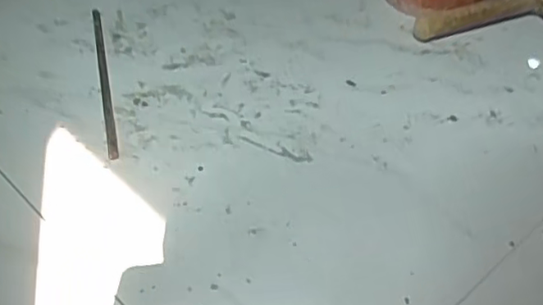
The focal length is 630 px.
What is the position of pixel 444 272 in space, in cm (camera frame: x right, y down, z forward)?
(15.9, 11.1, 58.7)

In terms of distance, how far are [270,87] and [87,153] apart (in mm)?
255

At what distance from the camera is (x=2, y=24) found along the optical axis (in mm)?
890

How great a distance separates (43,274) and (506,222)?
451mm

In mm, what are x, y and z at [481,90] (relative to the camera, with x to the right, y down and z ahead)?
(282, -83, 853)

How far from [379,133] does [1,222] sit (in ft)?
1.403

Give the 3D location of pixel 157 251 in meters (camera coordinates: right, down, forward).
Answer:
(-0.104, 0.090, 0.574)

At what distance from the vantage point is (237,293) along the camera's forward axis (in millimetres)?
547

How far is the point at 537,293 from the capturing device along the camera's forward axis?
22.85 inches

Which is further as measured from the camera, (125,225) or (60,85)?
(60,85)

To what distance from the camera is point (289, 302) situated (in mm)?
539

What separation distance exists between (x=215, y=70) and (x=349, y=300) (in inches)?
15.89

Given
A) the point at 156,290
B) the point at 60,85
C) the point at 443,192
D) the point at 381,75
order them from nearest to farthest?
the point at 156,290, the point at 443,192, the point at 60,85, the point at 381,75

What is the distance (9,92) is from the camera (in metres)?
0.762

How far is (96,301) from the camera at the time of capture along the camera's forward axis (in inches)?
20.55

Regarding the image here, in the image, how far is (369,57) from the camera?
0.889 metres

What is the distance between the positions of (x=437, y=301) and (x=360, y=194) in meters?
0.145

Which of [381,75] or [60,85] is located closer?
[60,85]

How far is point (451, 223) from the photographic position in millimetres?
640

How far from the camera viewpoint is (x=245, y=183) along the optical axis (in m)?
0.657

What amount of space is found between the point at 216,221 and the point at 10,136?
26.4 cm

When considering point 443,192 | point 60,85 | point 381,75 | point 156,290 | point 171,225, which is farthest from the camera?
point 381,75

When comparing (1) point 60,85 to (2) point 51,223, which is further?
(1) point 60,85
